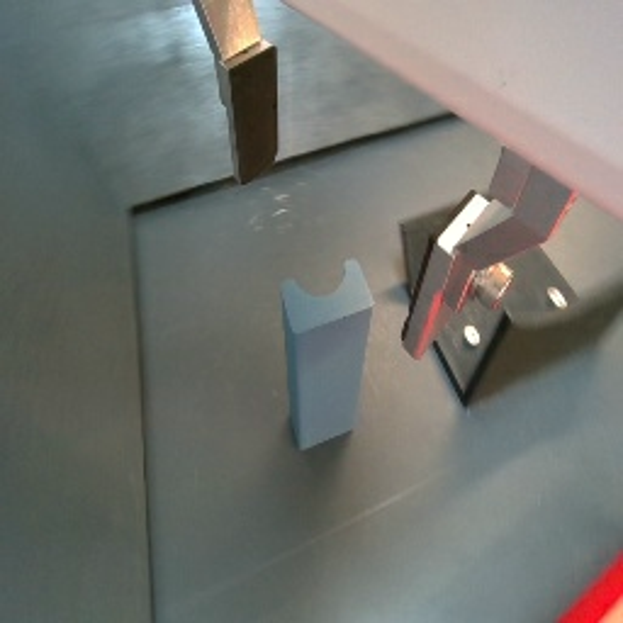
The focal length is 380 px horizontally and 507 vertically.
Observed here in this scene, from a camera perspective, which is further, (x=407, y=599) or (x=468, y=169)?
(x=468, y=169)

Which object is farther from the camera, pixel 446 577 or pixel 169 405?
pixel 169 405

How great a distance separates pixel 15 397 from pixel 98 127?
0.204m

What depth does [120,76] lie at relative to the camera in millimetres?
327

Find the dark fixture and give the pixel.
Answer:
[514, 312]

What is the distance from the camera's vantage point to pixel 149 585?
20.3 centimetres

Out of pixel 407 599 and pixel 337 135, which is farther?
pixel 337 135

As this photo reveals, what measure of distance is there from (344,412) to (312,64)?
10.25 inches

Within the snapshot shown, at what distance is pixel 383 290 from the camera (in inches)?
11.91

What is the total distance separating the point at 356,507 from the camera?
22.7 centimetres

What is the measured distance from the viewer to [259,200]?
0.353 meters

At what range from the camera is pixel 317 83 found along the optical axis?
0.365 meters

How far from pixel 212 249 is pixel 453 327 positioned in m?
0.199

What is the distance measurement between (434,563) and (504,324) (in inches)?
4.20

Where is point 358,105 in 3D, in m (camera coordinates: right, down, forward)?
(0.054, -0.154, 0.376)

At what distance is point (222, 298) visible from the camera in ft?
0.988

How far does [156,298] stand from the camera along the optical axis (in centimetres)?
30.2

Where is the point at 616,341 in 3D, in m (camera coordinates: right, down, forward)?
(0.230, 0.015, 0.277)
